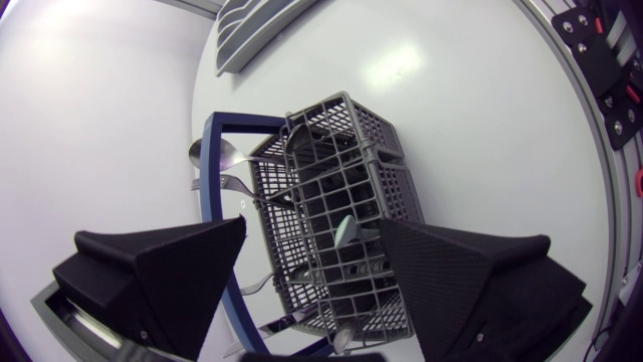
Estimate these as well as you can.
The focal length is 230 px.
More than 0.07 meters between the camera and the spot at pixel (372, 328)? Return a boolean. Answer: true
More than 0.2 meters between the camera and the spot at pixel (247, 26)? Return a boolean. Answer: true
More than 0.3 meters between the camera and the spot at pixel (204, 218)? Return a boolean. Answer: false
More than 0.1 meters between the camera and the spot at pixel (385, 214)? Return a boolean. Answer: true
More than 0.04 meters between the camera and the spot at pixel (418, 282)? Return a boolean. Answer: true
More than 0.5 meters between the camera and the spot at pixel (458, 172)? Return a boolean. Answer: false
